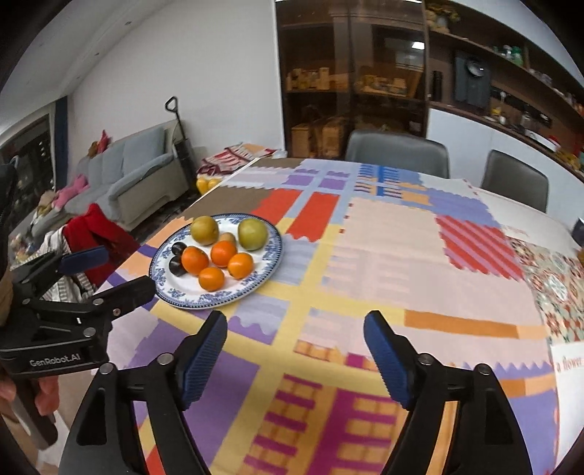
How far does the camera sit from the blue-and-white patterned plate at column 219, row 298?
26.1 centimeters or so.
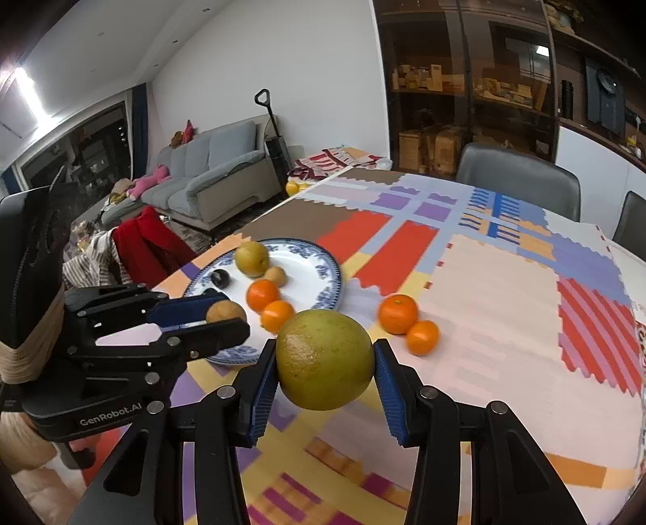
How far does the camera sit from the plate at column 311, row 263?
33.4 centimeters or so.
